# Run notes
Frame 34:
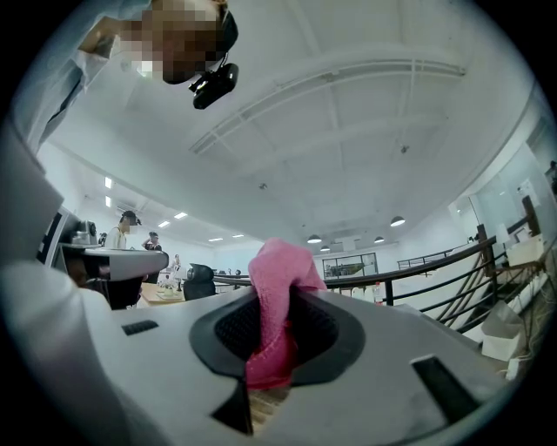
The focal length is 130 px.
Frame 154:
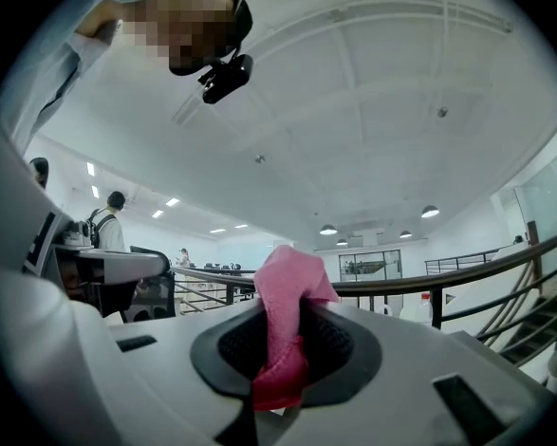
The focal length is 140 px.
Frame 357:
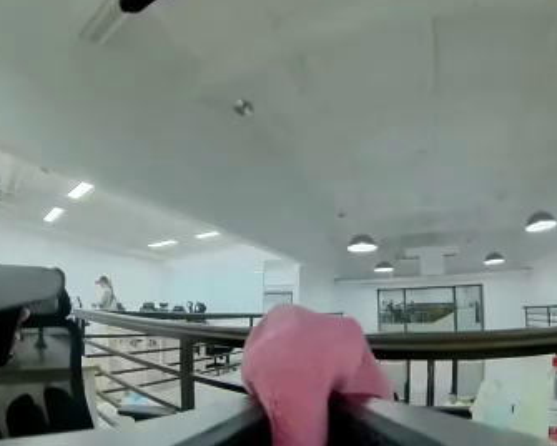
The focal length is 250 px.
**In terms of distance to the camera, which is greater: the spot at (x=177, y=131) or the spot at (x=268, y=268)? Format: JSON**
{"result": "spot at (x=268, y=268)"}

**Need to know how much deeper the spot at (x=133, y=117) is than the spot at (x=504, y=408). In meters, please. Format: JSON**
{"result_m": 2.33}

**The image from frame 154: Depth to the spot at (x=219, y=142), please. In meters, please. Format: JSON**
{"result_m": 2.75}

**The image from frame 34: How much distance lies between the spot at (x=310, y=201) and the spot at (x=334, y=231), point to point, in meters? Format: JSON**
{"result_m": 2.96}

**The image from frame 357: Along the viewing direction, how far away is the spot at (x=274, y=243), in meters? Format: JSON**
{"result_m": 4.56}

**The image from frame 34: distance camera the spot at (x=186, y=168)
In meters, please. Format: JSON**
{"result_m": 2.39}

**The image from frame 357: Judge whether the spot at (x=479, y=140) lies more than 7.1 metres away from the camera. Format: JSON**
{"result": false}

